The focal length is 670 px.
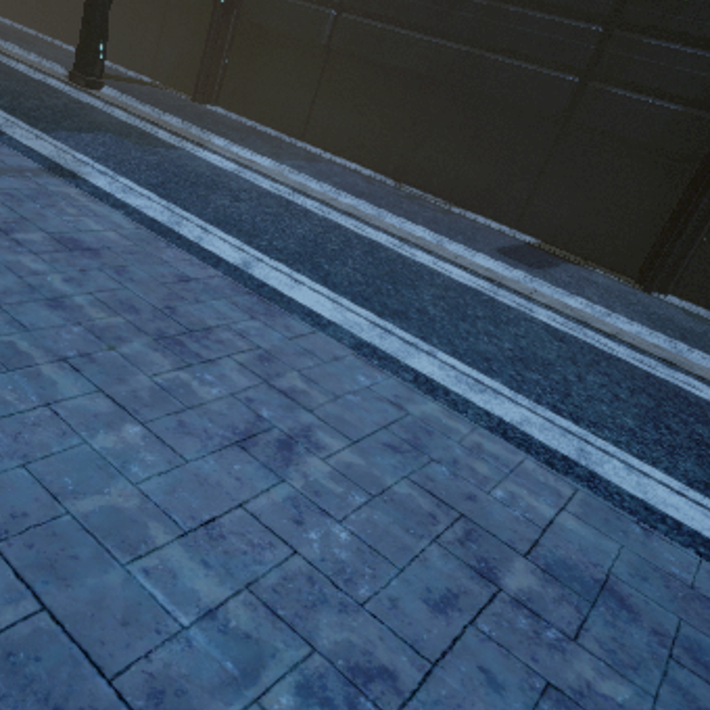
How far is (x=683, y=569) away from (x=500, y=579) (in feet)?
5.17

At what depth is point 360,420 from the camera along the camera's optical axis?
502 cm

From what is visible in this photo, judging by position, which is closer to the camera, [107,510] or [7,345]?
[107,510]

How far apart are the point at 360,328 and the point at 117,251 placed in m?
2.52

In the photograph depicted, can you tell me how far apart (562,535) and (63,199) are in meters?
6.02

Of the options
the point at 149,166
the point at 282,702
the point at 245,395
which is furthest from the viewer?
the point at 149,166

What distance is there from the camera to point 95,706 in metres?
2.33

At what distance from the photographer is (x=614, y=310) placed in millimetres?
11148

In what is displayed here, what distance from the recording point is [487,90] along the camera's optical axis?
14691 millimetres

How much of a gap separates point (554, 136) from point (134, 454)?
1295 centimetres

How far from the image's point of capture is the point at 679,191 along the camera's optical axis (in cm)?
1359

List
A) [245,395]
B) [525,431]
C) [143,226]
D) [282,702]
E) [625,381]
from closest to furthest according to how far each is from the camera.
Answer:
[282,702], [245,395], [525,431], [143,226], [625,381]

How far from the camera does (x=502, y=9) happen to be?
46.8 feet

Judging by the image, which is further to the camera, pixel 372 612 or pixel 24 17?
pixel 24 17

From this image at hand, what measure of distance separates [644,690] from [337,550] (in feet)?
5.31

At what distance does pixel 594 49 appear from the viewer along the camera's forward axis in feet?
44.9

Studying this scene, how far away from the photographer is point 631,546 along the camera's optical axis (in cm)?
484

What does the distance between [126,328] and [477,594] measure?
10.1ft

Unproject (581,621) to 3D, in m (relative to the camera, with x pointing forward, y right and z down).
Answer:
(3.91, 1.18, 1.44)

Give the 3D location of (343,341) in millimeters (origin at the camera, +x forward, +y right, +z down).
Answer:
(6262, -150, -129)

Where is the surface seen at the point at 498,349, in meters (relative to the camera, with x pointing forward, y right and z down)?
(7.55, 1.46, -0.06)

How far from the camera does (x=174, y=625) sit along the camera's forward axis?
279 cm

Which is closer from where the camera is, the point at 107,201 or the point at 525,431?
the point at 525,431
